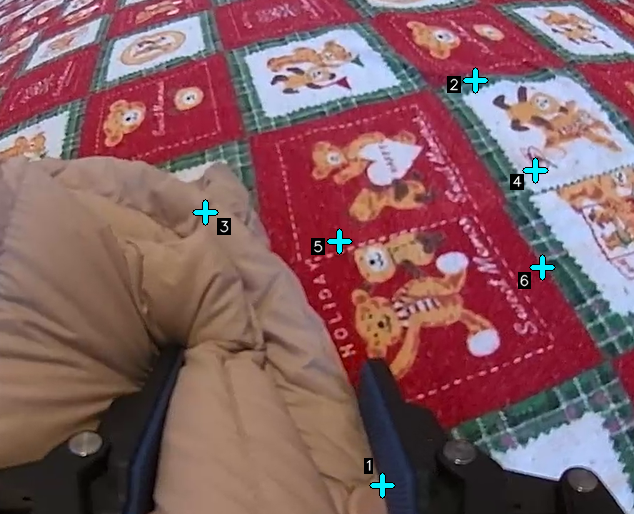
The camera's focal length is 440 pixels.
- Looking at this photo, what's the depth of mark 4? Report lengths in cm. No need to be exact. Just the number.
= 17
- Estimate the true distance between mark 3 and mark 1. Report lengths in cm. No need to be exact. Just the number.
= 8
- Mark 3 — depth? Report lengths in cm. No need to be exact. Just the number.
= 12
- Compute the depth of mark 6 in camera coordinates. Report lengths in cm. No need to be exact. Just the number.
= 14
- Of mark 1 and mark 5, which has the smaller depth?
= mark 1
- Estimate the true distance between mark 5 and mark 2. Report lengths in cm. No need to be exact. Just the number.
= 13
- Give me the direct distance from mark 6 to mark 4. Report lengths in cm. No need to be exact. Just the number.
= 5
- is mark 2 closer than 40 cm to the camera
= yep
